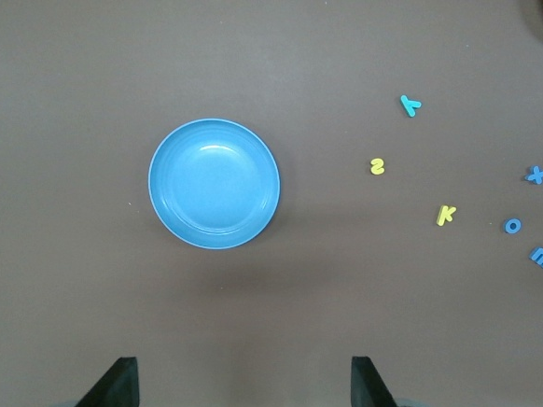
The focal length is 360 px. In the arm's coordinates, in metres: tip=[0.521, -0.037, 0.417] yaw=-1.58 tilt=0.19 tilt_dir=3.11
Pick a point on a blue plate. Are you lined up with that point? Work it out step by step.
Blue plate: pixel (213, 177)
Going straight down, the gripper lands at: (262, 194)
Error right in the picture: about -0.075 m
Error up in the picture: about 0.027 m
Picture right, in the arm's axes = (cos(yaw), sin(yaw)) = (cos(-1.58), sin(-1.58)) = (-0.009, -1.000)
Picture up, in the arm's axes = (-sin(yaw), cos(yaw)) = (1.000, -0.009)
Move = error right * picture right + error up * picture up = -0.075 * (-0.009, -1.000) + 0.027 * (1.000, -0.009) = (0.028, 0.075) m
New position = tip + move = (0.521, -0.037) + (0.028, 0.075) = (0.549, 0.038) m
Length of the move = sqrt(0.028^2 + 0.075^2) = 0.080 m
Lined up (within 0.02 m)? 0.080 >= 0.02, so no
